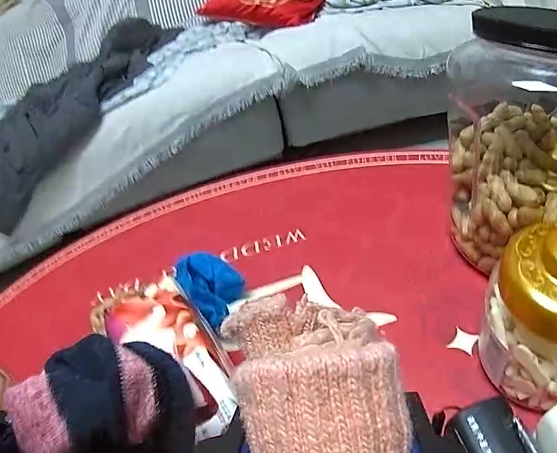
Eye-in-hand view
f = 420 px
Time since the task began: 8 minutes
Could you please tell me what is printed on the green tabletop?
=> The tabletop is red, not green.
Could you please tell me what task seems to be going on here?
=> Rolled-up socks or similar knitted items seem to be being handled on a table.
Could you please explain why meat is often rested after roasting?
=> Resting lets the juices settle back through the meat, so it stays moister when cut.
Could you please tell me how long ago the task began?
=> 8 minutes ago.
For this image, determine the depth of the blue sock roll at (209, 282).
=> 359 mm
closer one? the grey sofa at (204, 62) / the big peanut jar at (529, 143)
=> the big peanut jar
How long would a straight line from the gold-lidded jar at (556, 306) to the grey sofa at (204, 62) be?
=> 1109 mm
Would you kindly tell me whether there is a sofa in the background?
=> Yes, there is.
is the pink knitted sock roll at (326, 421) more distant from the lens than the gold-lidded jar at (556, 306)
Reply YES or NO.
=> NO
